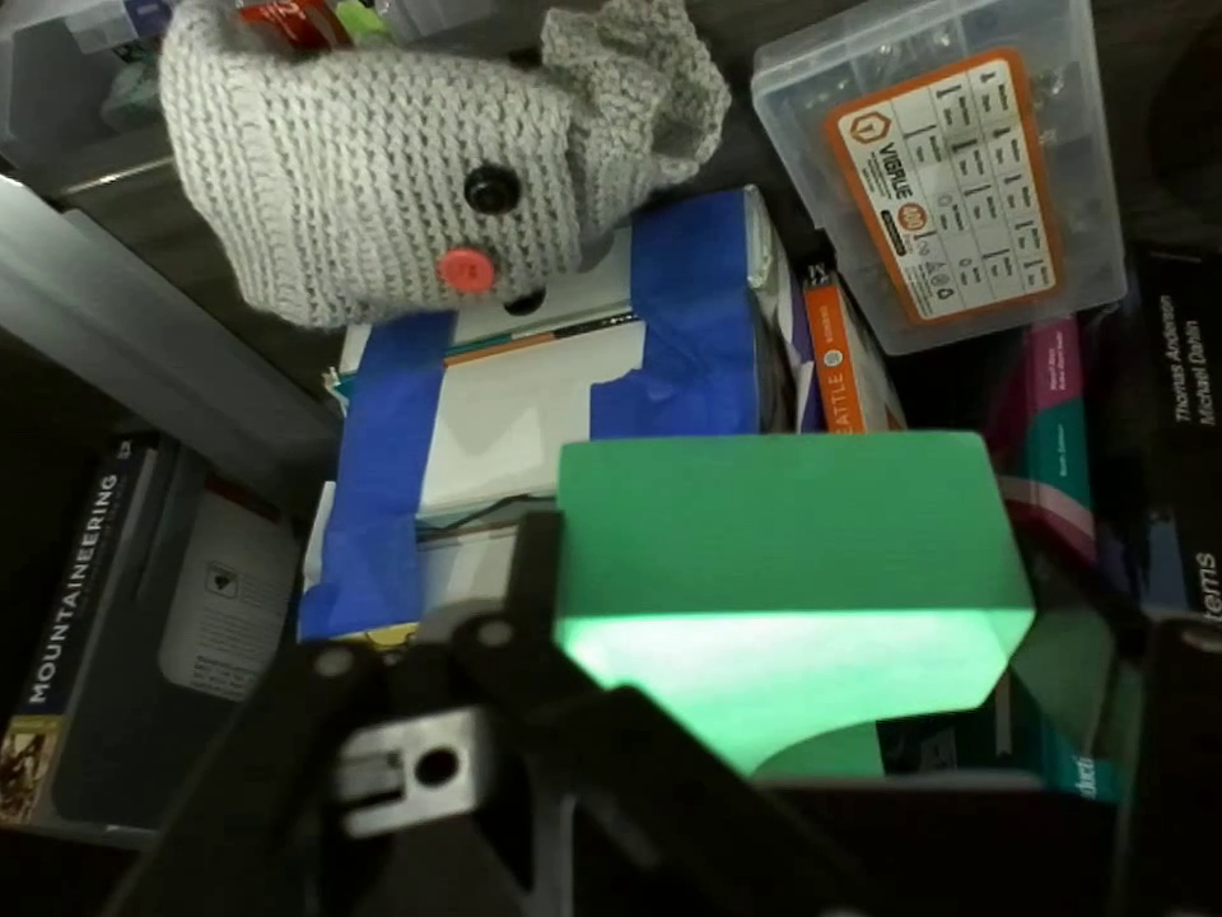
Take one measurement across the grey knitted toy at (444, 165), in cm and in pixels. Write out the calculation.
Real size: about 18.5 cm
Edges: (176, 165), (702, 165)
Size in pixels = 702 - 176 = 526 px
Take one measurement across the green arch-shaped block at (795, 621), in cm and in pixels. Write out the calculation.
Real size: about 5.4 cm
Edges: (791, 436), (799, 745)
Size in pixels = sqrt((799 - 791)^2 + (745 - 436)^2) = 309 px
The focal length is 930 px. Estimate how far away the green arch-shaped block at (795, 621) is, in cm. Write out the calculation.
Distance from the camera = focal length * real size / size in pixels = 930 * 5.4 / 309 = 16.3 cm
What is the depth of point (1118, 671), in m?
0.13
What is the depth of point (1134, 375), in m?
0.37
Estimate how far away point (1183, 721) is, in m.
0.10
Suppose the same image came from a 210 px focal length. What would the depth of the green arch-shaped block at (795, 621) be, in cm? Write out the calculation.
Distance from the camera = focal length * real size / size in pixels = 210 * 5.4 / 309 = 3.7 cm
